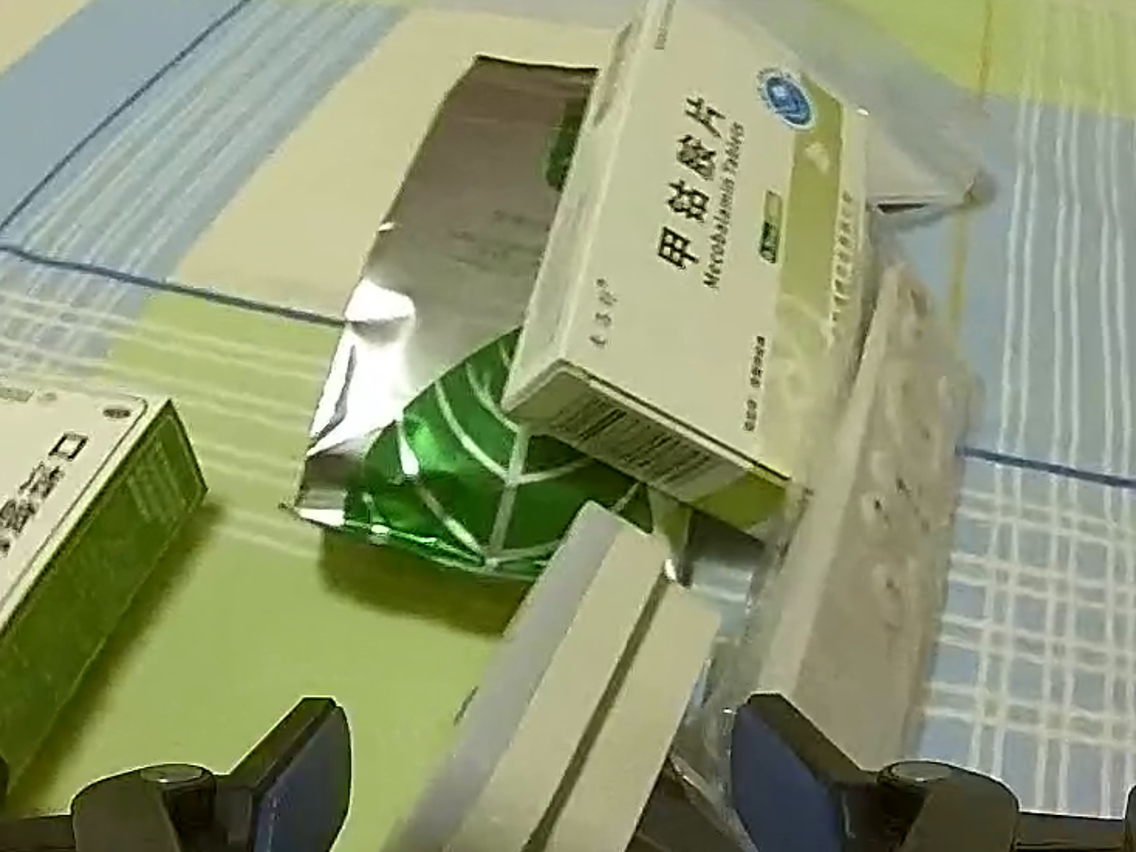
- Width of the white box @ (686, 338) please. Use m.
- approx. 0.071 meters
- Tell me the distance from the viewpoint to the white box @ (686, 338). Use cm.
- approx. 23.1 centimeters
